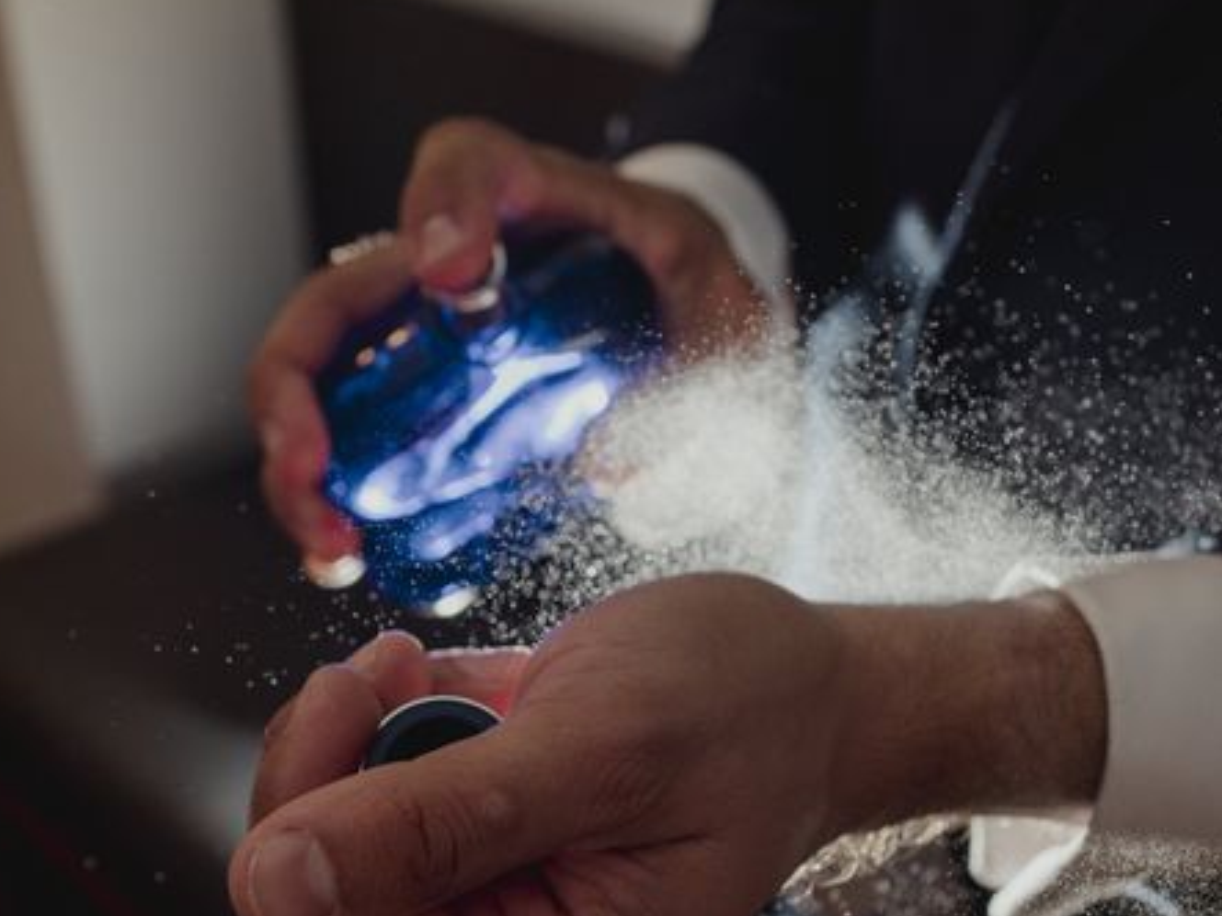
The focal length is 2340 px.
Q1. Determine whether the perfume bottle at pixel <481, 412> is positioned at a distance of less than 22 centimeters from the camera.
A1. No

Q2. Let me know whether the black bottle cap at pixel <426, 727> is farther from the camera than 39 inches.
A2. No

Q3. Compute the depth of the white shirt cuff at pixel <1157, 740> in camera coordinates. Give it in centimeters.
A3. 48.7

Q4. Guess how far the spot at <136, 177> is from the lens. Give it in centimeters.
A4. 66.8

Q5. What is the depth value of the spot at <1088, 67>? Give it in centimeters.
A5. 52.2

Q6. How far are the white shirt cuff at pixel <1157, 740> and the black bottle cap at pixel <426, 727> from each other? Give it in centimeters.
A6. 15.5

